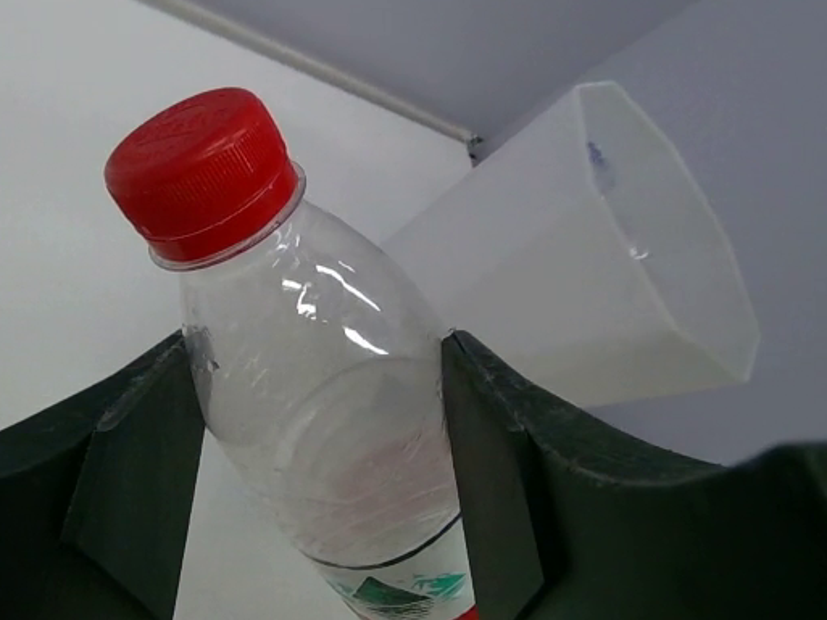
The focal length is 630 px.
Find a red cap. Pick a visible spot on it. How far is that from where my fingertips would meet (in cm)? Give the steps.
Where the fingertips would meet: at (329, 343), depth ~ 14.9 cm
Red cap: at (200, 177), depth ~ 10.8 cm
Ahead = object depth - fingertip depth = 10.8 - 14.9 = -4.1 cm
Right of the fingertips ~ -2.0 cm
Down from the fingertips ~ -3.3 cm
Total distance = sqrt(ahead**2 + right**2 + down**2) = sqrt((-4.1)**2 + (-2.0)**2 + (-3.3)**2) = 5.6 cm
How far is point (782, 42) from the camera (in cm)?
66.9
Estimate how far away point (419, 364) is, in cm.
13.9
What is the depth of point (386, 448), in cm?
13.7
